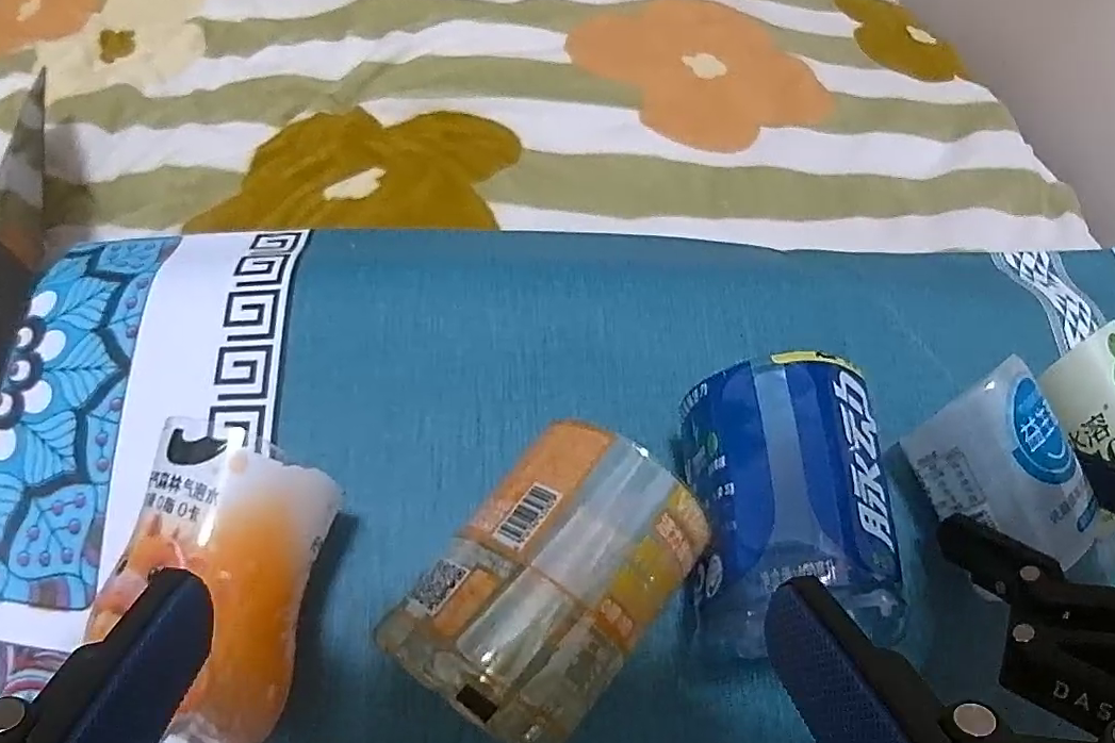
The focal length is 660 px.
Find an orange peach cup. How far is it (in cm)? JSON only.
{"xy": [232, 577], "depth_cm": 15.1}
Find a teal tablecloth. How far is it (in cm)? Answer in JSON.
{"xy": [497, 332], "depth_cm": 24.6}
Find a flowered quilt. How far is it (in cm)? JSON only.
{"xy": [391, 13], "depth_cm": 63.6}
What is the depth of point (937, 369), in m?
0.250
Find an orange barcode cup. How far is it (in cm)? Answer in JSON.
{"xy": [552, 577], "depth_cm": 15.0}
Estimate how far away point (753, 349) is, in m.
0.249
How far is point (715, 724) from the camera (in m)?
0.185
